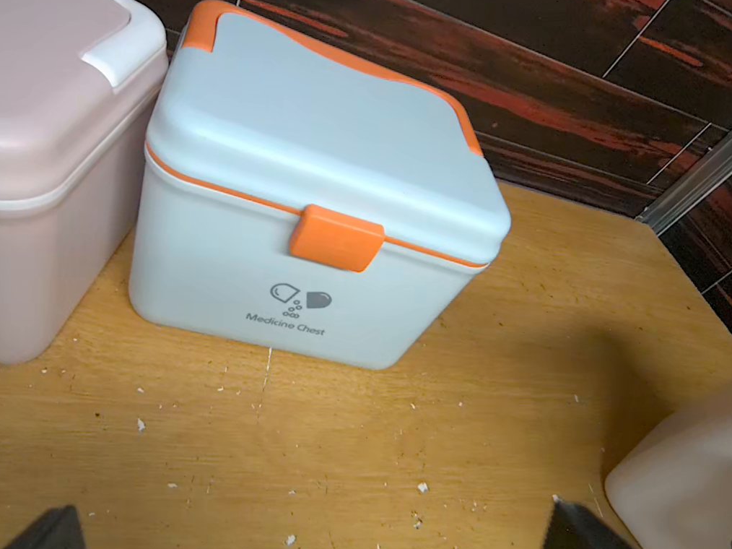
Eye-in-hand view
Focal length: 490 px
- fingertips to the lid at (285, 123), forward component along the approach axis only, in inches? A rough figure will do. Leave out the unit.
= 8
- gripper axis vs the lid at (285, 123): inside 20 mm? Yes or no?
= No.
